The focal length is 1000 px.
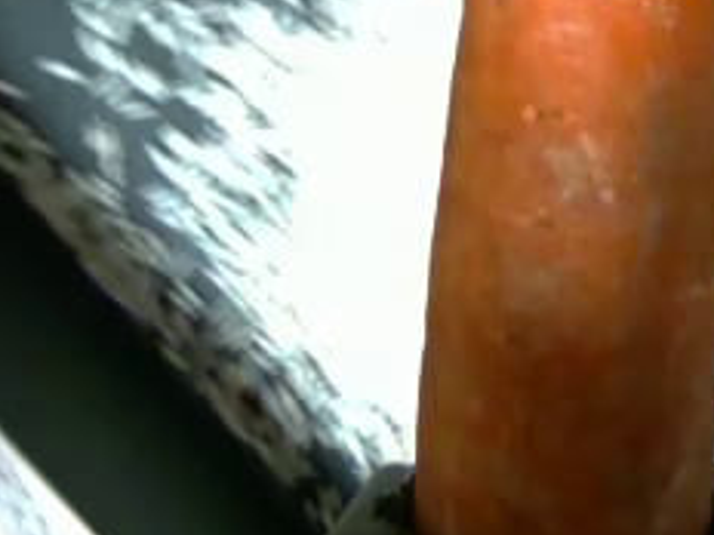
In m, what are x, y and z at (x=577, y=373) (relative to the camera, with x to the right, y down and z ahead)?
(0.016, 0.008, 0.070)

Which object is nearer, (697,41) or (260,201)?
(697,41)

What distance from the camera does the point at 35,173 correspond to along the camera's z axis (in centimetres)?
20.9

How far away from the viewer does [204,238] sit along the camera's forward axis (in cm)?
20.8

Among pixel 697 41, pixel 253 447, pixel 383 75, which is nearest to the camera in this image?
pixel 697 41

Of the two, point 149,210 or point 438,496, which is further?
point 149,210

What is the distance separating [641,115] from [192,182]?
0.480 ft

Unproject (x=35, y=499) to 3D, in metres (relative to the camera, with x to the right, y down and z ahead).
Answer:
(-0.066, 0.048, 0.232)

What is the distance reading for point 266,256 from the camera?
0.679 ft

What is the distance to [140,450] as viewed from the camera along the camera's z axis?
21.2cm

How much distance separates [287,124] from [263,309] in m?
0.038

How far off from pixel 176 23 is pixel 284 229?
45 mm

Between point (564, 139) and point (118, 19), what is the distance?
14.8 cm

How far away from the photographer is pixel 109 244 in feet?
0.692

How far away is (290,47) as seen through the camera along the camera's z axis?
195mm

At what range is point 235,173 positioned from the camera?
20.3 cm

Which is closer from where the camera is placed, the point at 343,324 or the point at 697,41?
the point at 697,41

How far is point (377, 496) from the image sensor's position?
3.51 inches

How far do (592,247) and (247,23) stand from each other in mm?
139

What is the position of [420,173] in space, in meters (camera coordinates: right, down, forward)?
(0.013, -0.019, 0.198)

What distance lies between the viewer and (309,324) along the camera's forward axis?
0.688 ft

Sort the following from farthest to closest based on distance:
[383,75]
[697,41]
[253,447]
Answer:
[253,447] → [383,75] → [697,41]
